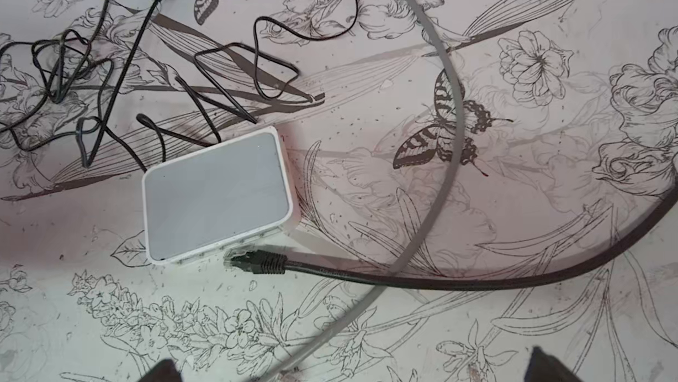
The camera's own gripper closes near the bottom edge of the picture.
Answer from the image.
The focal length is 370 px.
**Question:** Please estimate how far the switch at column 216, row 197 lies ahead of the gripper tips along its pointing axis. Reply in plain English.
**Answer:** Along where the gripper points, the separation between its tips and the switch at column 216, row 197 is 16.2 cm.

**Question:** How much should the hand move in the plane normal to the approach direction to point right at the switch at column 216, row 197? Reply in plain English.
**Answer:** The alignment correction needed for the switch at column 216, row 197 in the gripper's frame is 9.2 cm left and 4.6 cm down.

